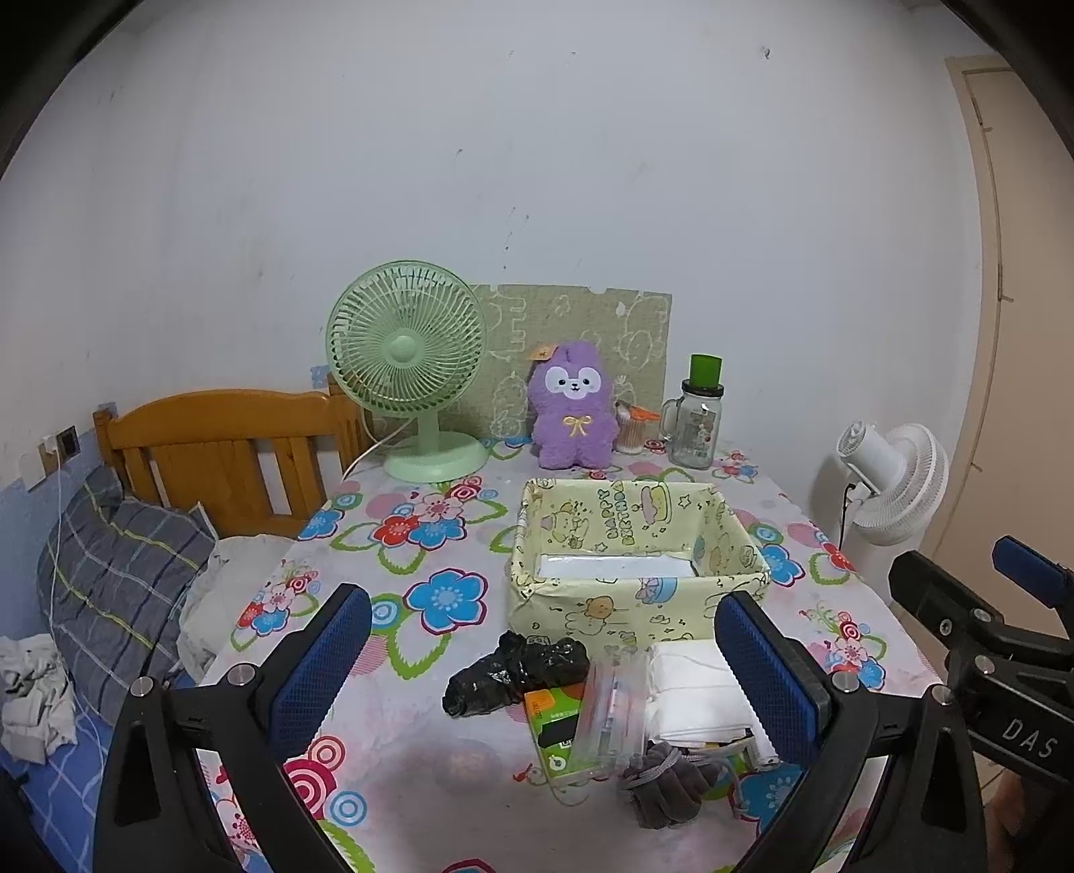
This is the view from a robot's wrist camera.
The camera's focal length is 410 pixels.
Prompt: how wide the purple plush toy at x=571, y=403 is (inches)? No need to be exact.
Response: About 5 inches.

Prompt: depth of the yellow patterned box at x=635, y=561
Measure in inches. No need to be exact.
Response: About 17 inches.

Prompt: I want to know how far the green carton at x=548, y=720 is from the camera. Measure in inches. No need to be exact.
Response: About 10 inches.

Prompt: The white floor fan at x=893, y=484 or the folded white cloth at x=695, y=685, farther from camera?
Response: The white floor fan.

Prompt: Which of the green lid at x=705, y=372 and the wooden bed at x=222, y=444 is at the front, depth-wise?
Response: The green lid.

